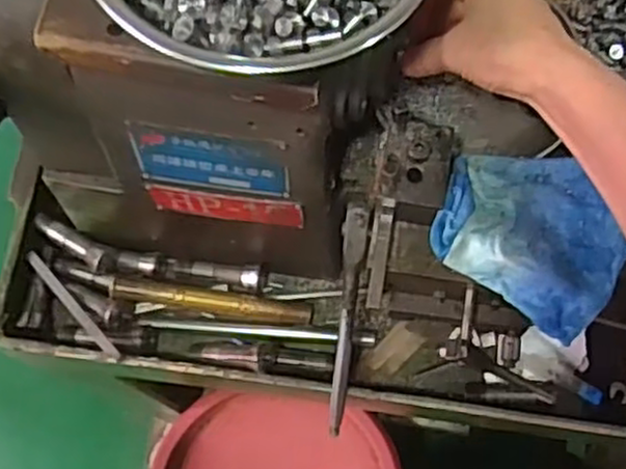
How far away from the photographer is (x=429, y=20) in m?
0.46

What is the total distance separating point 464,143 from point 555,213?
0.10 meters

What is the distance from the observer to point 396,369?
2.089 ft

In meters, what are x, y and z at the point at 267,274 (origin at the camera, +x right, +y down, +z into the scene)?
(-0.037, 0.037, 0.675)

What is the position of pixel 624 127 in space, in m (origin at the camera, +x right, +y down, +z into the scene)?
(0.145, -0.049, 0.352)

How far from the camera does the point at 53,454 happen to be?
126.7 centimetres

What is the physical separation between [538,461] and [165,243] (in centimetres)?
81.7

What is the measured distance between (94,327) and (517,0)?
0.41 metres

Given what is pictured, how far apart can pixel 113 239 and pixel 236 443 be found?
0.37 metres

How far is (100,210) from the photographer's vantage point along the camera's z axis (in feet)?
2.16

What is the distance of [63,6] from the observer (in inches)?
17.09

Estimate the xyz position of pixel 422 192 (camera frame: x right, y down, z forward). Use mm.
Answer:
(63, -23, 436)

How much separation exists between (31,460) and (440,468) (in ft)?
2.19

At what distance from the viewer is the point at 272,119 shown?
1.562 ft

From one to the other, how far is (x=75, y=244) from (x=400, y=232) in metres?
0.32

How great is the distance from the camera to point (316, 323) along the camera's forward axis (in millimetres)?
659

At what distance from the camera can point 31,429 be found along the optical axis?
1.28 m

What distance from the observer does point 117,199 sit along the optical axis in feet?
2.17
